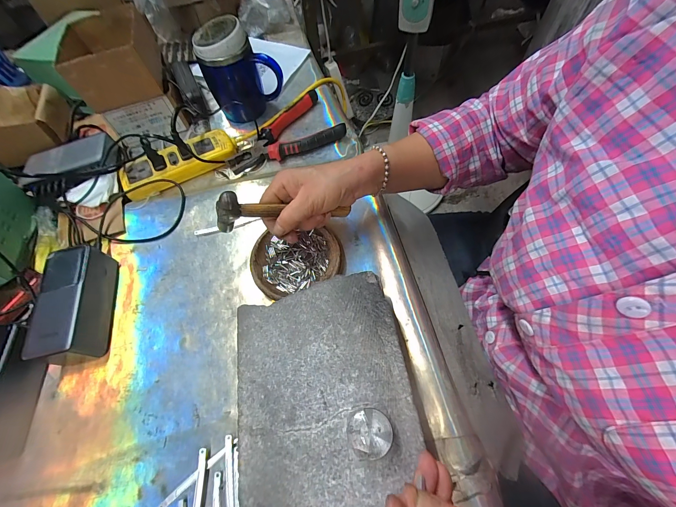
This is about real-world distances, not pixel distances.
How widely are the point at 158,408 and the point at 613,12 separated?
1.723ft

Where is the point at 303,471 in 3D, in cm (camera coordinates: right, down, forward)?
(-2.7, 17.4, 23.6)

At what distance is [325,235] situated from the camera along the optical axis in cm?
38.5

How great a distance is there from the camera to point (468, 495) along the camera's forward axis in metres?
0.265

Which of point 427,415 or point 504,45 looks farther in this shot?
point 504,45

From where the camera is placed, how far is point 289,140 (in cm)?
49.0

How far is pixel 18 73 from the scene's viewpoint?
515mm

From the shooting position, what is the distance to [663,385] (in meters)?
0.172

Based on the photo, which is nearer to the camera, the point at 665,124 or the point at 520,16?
the point at 665,124

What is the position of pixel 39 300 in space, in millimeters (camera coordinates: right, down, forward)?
(-333, 52, 327)

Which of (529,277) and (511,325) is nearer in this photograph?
(529,277)

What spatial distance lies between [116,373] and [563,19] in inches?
44.70

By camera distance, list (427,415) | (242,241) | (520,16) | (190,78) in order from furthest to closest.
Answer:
1. (520,16)
2. (190,78)
3. (242,241)
4. (427,415)

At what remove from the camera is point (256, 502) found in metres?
0.228

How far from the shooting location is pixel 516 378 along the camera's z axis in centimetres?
31.8

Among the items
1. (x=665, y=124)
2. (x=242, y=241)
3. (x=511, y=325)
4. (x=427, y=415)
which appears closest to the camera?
(x=665, y=124)

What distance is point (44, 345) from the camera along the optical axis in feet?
0.984

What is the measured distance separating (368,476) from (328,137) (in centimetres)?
44.5

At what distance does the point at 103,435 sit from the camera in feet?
1.000

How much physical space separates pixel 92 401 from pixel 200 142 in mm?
373

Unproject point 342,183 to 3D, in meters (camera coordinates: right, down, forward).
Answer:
(0.005, -0.076, 0.321)

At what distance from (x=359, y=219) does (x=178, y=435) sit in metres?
0.322

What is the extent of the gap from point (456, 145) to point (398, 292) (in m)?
0.186
